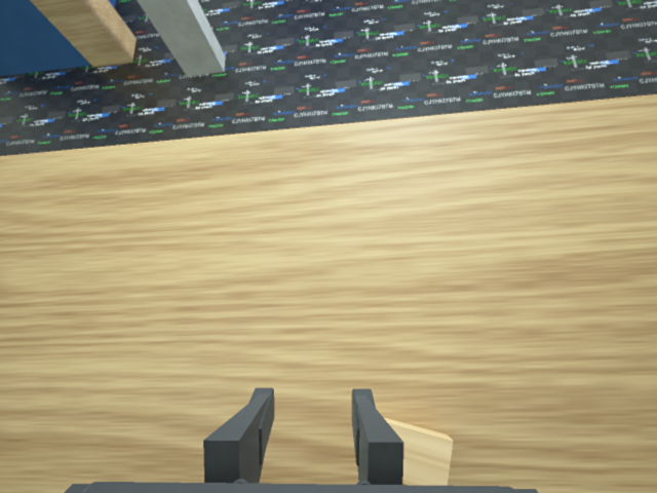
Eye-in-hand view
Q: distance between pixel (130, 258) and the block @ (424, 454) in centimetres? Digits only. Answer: 23.3
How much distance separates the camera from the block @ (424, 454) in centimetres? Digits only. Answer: 19.5
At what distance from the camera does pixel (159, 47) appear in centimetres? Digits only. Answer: 154.2
